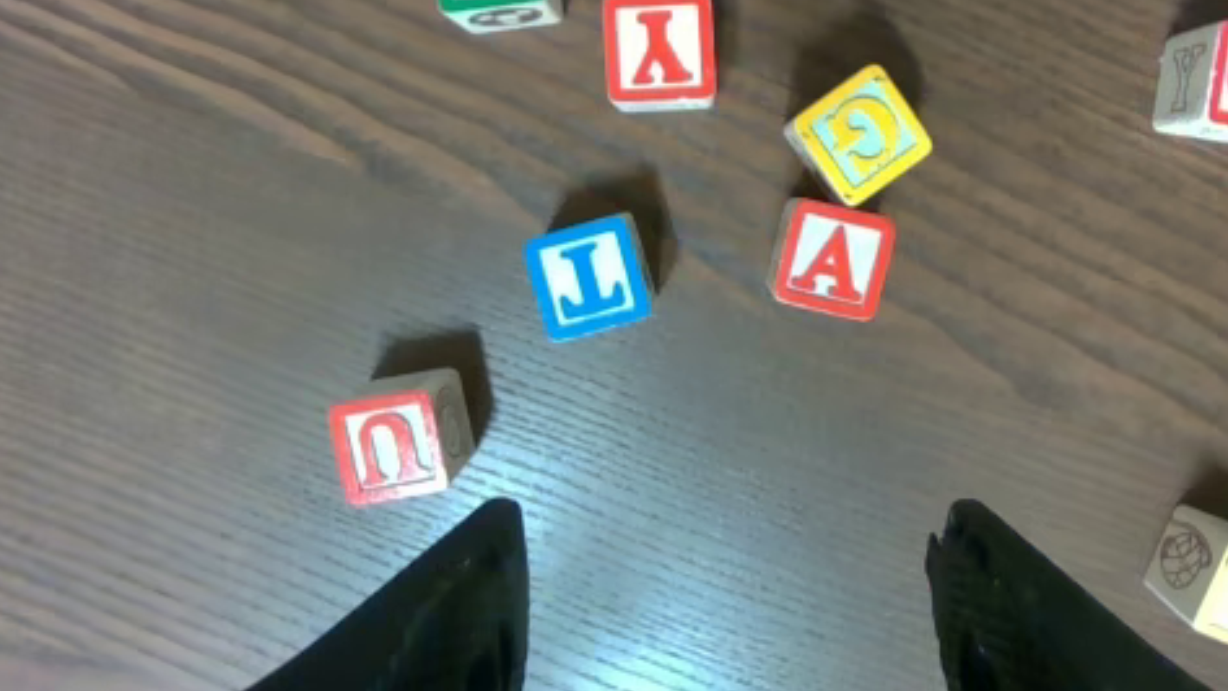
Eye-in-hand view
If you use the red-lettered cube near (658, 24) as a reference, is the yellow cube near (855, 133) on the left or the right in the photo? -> right
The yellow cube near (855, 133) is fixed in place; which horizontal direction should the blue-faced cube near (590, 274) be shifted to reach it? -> right
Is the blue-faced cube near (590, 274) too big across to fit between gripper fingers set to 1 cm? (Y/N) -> Y
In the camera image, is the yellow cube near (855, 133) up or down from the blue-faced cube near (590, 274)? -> up
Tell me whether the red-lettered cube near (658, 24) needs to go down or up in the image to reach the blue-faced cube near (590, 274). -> down
